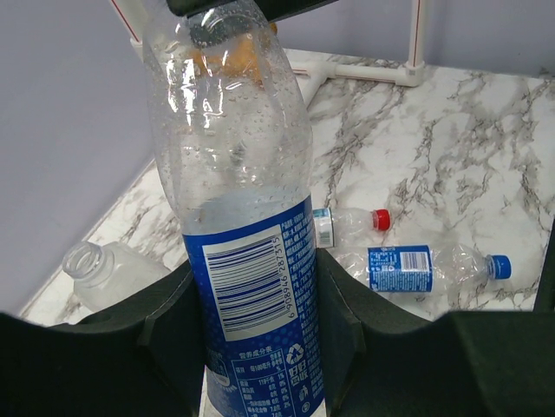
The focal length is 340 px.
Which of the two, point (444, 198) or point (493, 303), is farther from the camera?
point (444, 198)

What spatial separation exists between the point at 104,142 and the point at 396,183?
1.785 ft

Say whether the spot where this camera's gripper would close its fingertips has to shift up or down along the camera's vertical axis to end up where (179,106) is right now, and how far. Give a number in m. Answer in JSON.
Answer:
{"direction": "up", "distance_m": 0.050}

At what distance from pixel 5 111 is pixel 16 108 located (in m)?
0.016

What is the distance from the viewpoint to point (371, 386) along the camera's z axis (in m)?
0.061

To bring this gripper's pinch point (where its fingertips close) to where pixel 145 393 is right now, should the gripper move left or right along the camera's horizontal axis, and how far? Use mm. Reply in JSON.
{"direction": "left", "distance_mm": 21}

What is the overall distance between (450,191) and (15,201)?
0.700 meters

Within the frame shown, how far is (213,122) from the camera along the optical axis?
0.325ft

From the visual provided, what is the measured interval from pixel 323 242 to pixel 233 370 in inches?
15.63

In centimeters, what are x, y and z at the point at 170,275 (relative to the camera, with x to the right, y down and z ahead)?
(-3.5, 2.0, 10.8)

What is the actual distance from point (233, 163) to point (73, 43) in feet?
2.015

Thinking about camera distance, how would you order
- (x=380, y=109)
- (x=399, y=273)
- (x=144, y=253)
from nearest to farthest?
(x=399, y=273), (x=144, y=253), (x=380, y=109)

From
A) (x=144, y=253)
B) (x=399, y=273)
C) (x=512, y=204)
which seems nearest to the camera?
(x=399, y=273)

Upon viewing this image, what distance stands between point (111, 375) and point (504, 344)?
0.057 m

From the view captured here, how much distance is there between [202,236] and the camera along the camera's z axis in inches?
4.06

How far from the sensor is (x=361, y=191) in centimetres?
57.0

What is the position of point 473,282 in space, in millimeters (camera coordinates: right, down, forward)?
(257, 93, 449)

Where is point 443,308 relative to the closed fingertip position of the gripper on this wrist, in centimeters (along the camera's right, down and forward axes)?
(22.0, 10.7, 29.2)

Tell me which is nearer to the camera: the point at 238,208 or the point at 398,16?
the point at 238,208

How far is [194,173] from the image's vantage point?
0.326ft

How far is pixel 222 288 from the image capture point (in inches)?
4.18

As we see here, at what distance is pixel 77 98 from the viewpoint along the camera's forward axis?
1.910ft

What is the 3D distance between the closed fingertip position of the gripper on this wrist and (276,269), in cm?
4.3

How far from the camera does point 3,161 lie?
517mm

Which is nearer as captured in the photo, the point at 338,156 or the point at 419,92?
the point at 338,156

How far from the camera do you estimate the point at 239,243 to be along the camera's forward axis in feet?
0.337

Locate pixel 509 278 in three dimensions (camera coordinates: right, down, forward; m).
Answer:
(0.301, 0.086, 0.442)
